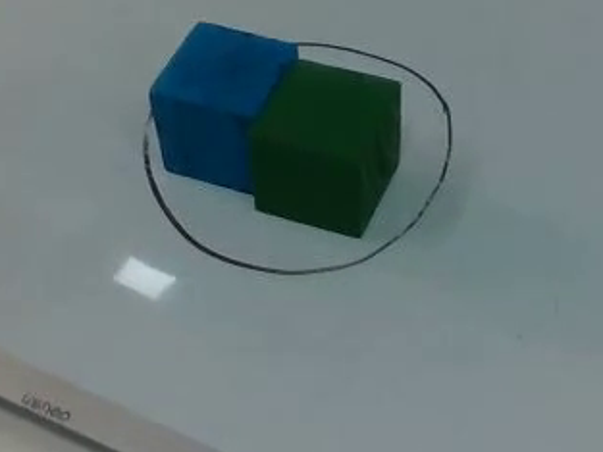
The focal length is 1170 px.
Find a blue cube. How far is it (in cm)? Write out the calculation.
Position in the image: (210, 91)
Endpoints: (189, 175), (238, 31)
Apparent span = √((238 - 189)² + (175 - 31)²) = 152 px
Physical span ≈ 6.6 cm
Depth = focal length × physical span / apparent span = 1170 × 6.6 / 152 = 50.8 cm
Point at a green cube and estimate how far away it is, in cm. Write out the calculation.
Position in the image: (326, 131)
Endpoints: (307, 223), (341, 69)
Apparent span = √((341 - 307)² + (223 - 69)²) = 158 px
Physical span ≈ 6.6 cm
Depth = focal length × physical span / apparent span = 1170 × 6.6 / 158 = 48.9 cm
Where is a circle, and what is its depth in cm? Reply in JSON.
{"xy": [255, 241], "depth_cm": 49.7}
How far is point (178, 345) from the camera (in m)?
0.46
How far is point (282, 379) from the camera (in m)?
0.45
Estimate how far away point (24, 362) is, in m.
0.46
